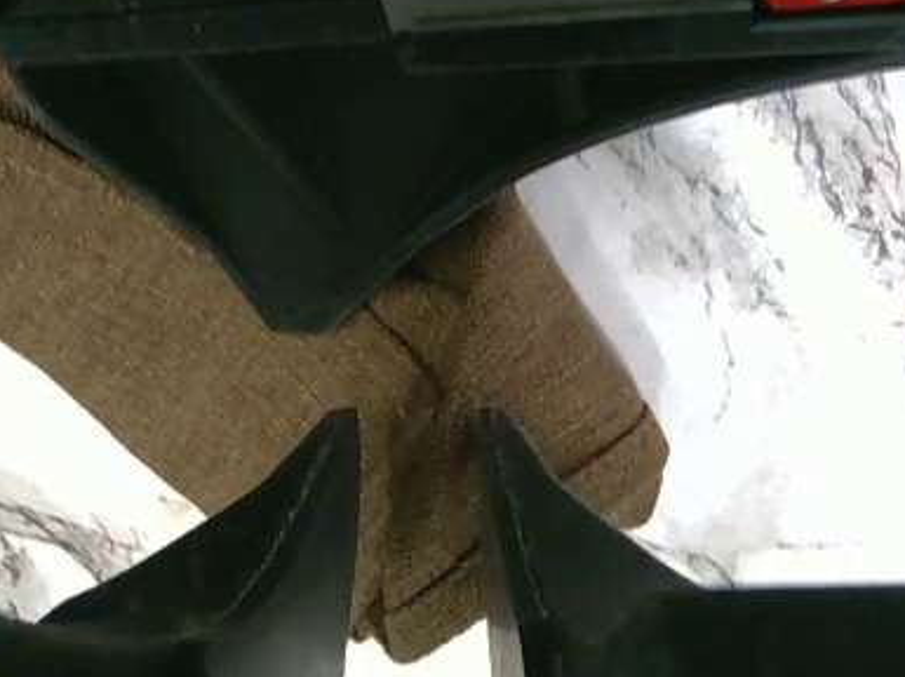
Sideways move to line up with the cloth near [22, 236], please. A rough figure will do.
Left 7 cm.

How far to go forward till I'm level with the cloth? A rough figure will do.
~3 cm.

